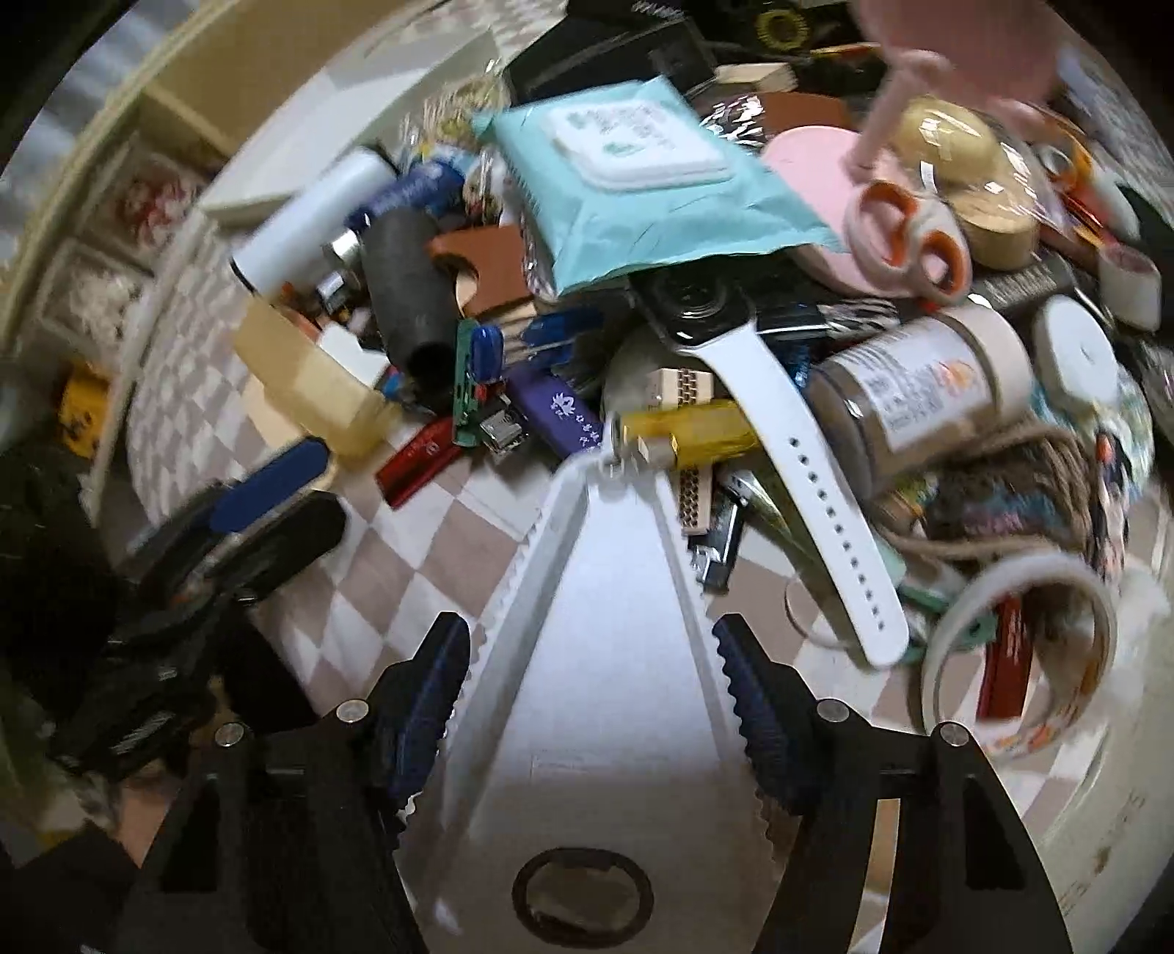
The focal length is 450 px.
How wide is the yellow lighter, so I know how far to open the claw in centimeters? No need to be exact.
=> 2 cm.
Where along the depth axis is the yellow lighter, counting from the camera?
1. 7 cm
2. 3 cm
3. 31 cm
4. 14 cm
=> 4.
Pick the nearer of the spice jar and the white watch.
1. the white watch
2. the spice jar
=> 2.
